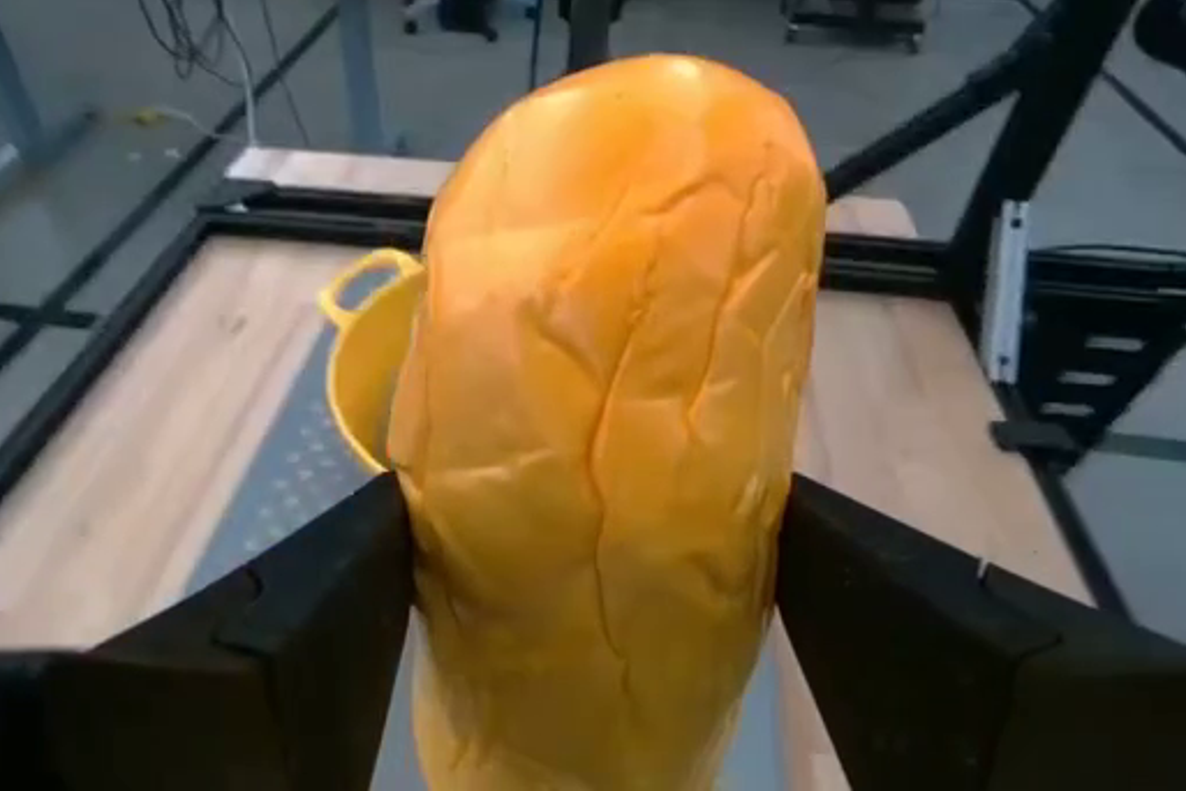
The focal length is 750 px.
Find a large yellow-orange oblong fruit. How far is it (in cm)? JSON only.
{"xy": [604, 366], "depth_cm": 8.3}
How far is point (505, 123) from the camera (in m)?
0.092
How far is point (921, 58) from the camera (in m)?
3.452
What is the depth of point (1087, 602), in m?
0.472
